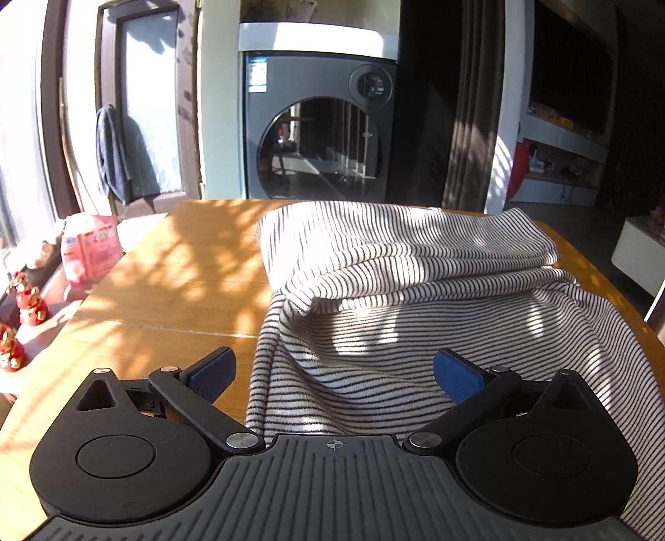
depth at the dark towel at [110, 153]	871 millimetres.
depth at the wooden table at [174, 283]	241 millimetres.
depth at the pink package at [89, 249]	735 millimetres.
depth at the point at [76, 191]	907 millimetres.
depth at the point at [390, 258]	197 millimetres.
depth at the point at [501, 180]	1122 millimetres.
